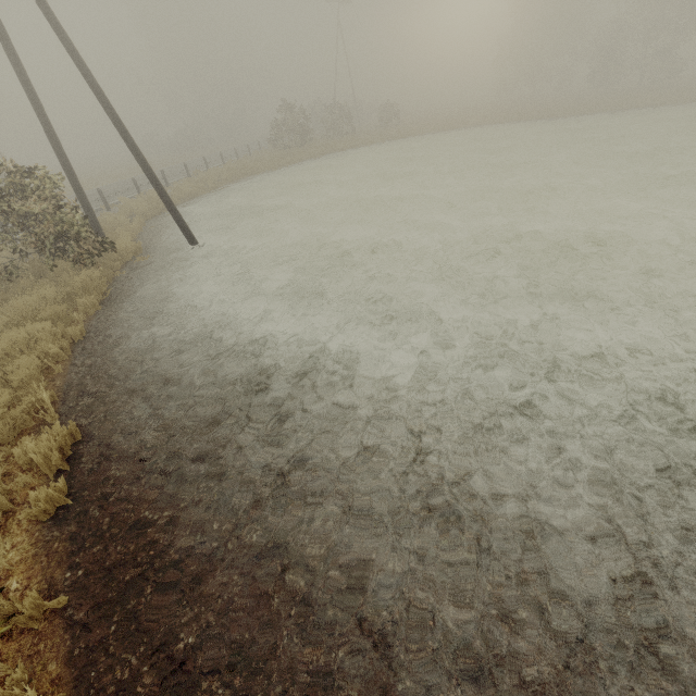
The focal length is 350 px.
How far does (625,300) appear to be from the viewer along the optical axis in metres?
6.11

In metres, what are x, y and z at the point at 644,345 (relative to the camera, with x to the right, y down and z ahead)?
(4.30, -0.04, 5.05)

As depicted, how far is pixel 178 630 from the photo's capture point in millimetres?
2729

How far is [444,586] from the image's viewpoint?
278 centimetres

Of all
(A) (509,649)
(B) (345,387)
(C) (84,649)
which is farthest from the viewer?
(B) (345,387)

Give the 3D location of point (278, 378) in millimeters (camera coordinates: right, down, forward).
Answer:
(-1041, 467, 5246)

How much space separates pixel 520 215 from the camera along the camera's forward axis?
10562 mm

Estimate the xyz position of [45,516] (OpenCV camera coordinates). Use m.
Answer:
(-3.17, 1.76, 3.64)

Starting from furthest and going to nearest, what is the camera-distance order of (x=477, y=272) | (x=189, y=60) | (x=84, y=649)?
(x=189, y=60) > (x=477, y=272) > (x=84, y=649)

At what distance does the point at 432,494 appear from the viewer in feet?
11.3

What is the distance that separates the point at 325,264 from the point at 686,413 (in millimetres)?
7298

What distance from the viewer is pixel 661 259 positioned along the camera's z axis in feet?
23.9

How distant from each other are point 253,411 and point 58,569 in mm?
2365

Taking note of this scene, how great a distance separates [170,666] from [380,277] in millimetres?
6998

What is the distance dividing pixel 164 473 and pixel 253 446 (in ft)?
3.36

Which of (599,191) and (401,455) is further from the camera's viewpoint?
(599,191)

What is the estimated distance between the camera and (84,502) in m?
3.79

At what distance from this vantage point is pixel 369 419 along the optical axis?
4.38 m

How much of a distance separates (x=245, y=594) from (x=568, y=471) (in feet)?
10.6

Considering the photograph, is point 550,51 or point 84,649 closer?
point 84,649

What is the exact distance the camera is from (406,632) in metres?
2.56

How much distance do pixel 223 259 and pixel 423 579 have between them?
9.55 meters

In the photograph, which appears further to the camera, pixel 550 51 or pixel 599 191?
pixel 550 51
